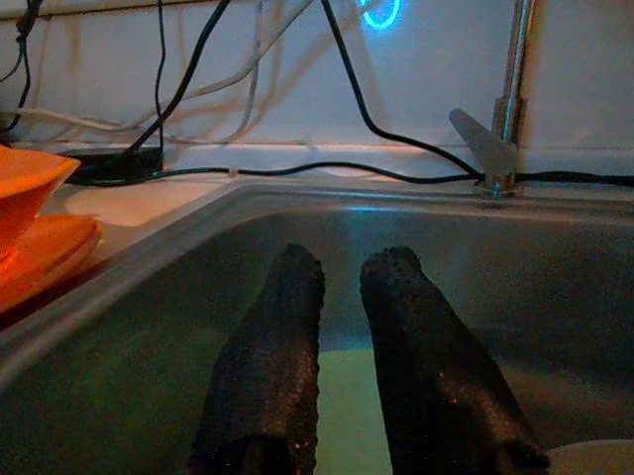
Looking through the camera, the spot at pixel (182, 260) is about 28.6 cm away.
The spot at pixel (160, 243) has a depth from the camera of 29.5 cm.
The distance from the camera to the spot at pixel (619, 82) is 36.8 cm.
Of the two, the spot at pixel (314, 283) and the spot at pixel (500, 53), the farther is the spot at pixel (500, 53).
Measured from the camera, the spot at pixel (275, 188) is 41.9 cm away.
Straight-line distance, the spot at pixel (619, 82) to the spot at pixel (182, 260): 42.4 cm.
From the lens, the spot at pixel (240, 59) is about 45.8 cm away.
